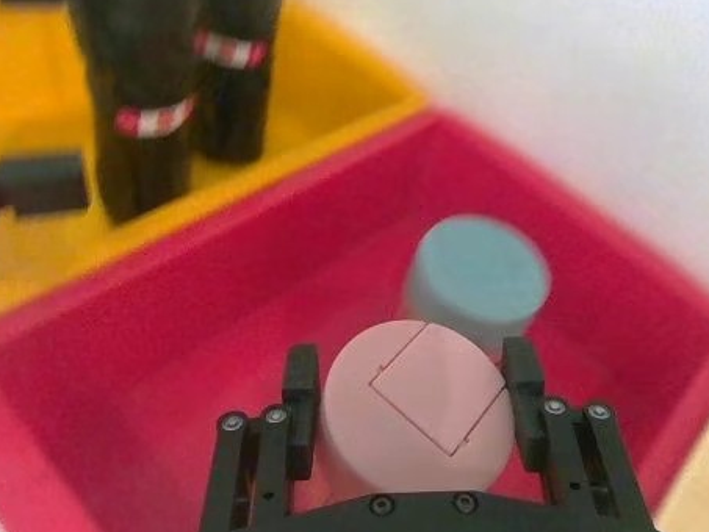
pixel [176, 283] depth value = 23 cm
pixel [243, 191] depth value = 24 cm
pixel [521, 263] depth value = 22 cm
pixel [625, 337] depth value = 27 cm
